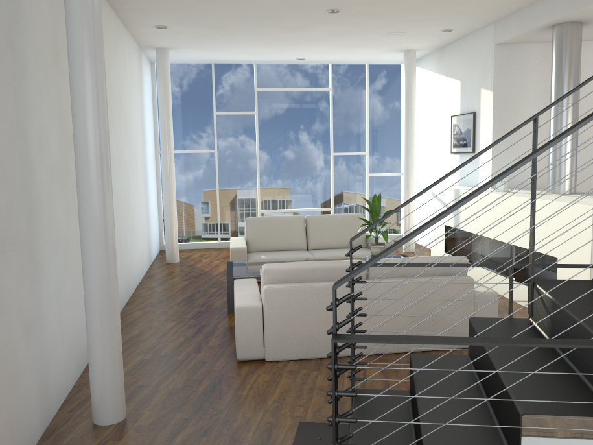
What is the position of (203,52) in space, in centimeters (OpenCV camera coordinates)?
(-108, -197, 670)

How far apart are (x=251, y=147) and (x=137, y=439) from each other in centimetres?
554

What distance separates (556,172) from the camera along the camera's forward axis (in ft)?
15.3

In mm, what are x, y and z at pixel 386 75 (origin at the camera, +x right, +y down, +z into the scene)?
(1223, -1992, 7798)

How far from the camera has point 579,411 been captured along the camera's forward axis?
1519 millimetres

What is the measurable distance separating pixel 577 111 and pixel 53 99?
3.89m

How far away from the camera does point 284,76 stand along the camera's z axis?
7.61 meters

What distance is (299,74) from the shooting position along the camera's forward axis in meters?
7.64

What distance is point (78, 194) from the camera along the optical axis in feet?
8.24

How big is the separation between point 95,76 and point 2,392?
1299 mm

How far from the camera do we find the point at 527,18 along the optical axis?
4821 millimetres

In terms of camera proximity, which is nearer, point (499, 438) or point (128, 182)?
point (499, 438)

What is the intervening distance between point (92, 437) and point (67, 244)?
1043mm

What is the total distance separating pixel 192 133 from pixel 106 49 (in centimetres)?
316

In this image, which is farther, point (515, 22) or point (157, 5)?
point (515, 22)

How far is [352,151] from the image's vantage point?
7.85 m

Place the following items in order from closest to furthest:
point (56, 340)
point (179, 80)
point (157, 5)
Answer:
1. point (56, 340)
2. point (157, 5)
3. point (179, 80)

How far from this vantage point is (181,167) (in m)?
7.56

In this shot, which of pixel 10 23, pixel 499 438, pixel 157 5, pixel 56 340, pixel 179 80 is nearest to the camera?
pixel 499 438

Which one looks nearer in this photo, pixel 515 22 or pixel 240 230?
pixel 515 22

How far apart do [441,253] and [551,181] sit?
1.62 m

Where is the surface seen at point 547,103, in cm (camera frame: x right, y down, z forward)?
(237, -112, 541)

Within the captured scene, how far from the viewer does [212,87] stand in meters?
7.50
